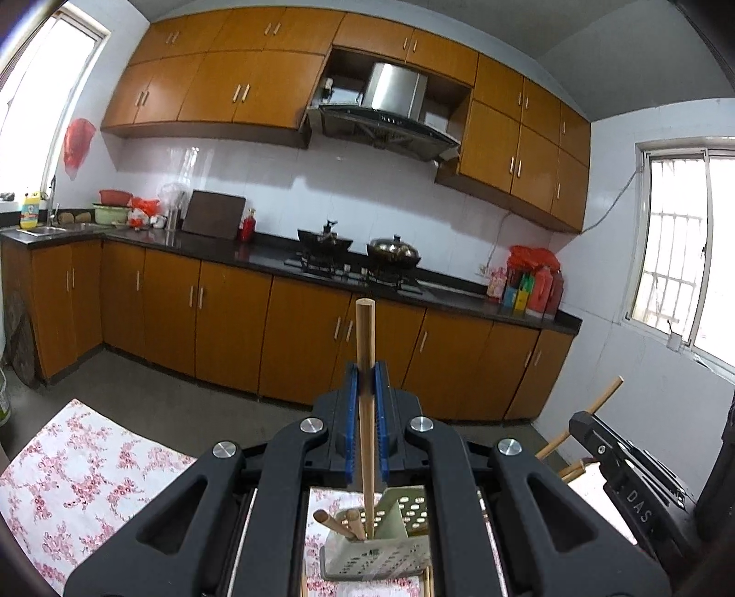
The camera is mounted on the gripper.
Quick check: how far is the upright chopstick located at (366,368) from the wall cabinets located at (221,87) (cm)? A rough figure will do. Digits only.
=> 185
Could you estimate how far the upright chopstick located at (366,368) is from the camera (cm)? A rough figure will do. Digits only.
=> 11
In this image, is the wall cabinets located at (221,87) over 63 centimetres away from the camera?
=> Yes
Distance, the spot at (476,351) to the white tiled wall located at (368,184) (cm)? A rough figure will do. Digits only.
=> 124
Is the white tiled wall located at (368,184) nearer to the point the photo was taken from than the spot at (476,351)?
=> No
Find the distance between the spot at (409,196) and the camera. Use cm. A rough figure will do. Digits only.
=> 181
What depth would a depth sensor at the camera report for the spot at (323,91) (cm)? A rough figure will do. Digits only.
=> 146
